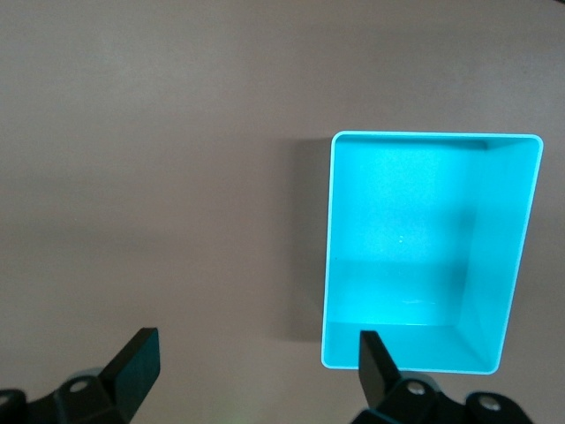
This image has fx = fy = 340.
From where the picture was taken, the spot at (379,17) is about 45.7 cm away.
By my estimate, the spot at (151,74) is 48.8 cm from the camera.
The spot at (19,43) is at a depth of 48.7 cm.
The spot at (99,23) has a depth from the camera of 47.5 cm.
The spot at (177,289) lies at roughly 56.7 cm from the camera.
